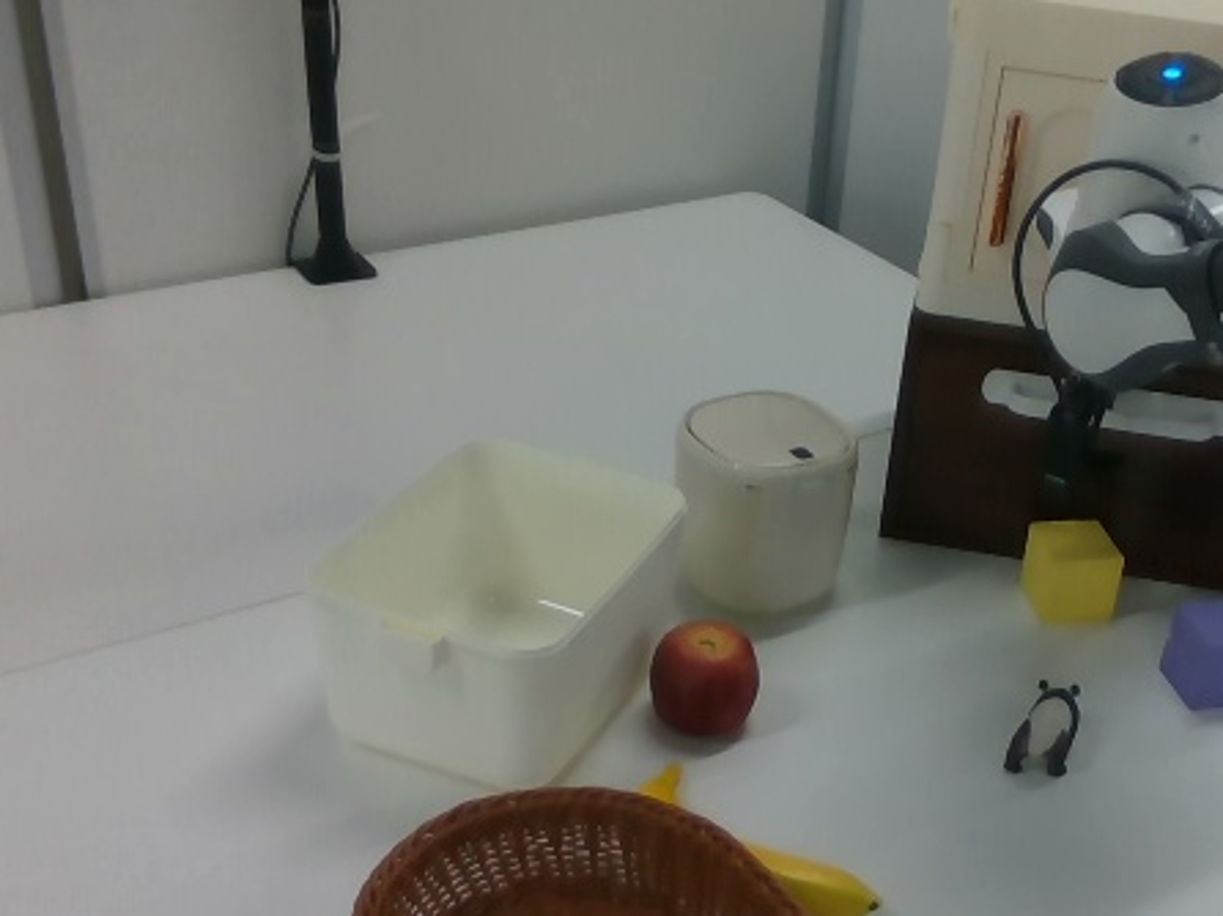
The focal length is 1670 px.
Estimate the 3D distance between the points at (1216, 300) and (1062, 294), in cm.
11.4
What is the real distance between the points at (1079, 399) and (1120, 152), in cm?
21.2
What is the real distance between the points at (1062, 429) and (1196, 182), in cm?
22.7
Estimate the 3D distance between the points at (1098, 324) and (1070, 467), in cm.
24.7
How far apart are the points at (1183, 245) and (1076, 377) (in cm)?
22.6
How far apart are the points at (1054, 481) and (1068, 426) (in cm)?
7.7
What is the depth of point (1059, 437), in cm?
120.3
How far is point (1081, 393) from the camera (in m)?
1.20
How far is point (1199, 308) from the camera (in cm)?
91.8
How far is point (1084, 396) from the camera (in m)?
1.20
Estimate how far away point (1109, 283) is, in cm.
96.6
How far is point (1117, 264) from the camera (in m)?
0.96
